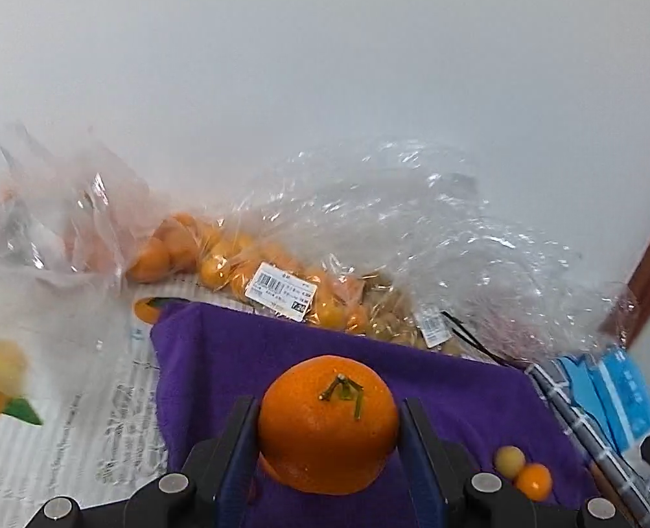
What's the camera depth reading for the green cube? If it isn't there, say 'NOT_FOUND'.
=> NOT_FOUND
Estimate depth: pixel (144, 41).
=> 325 mm
